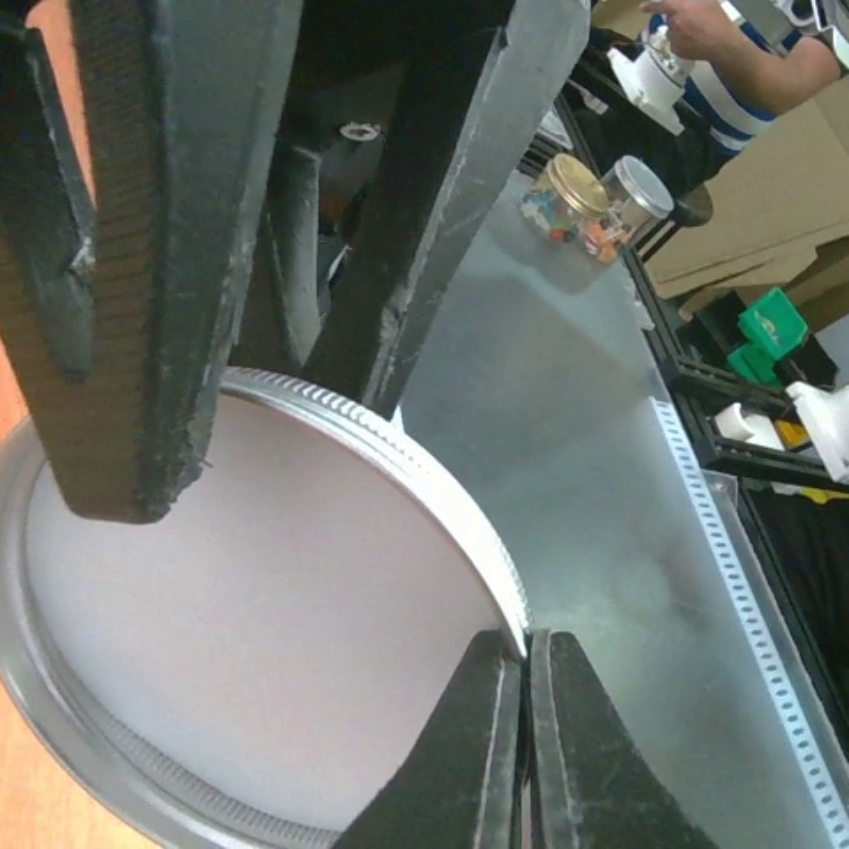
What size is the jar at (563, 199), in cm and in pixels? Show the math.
Physical span: about 7.8 cm
Opposite edges: (539, 175), (588, 224)
Apparent span = sqrt((588 - 539)^2 + (224 - 175)^2) = 69 px
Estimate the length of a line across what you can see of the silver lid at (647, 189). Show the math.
Physical span: about 8.6 cm
Opposite edges: (619, 160), (670, 212)
Apparent span = sqrt((670 - 619)^2 + (212 - 160)^2) = 73 px
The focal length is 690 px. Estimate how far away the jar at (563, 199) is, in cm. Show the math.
Depth = focal length * physical span / apparent span = 690 * 7.8 / 69 = 78.0 cm
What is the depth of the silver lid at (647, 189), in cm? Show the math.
Depth = focal length * physical span / apparent span = 690 * 8.6 / 73 = 81.3 cm
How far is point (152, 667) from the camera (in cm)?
11.5
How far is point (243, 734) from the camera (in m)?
0.116
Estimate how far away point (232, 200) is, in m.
0.065
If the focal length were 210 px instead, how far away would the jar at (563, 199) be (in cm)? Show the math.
Depth = focal length * physical span / apparent span = 210 * 7.8 / 69 = 23.7 cm
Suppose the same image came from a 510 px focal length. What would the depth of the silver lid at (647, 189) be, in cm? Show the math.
Depth = focal length * physical span / apparent span = 510 * 8.6 / 73 = 60.1 cm
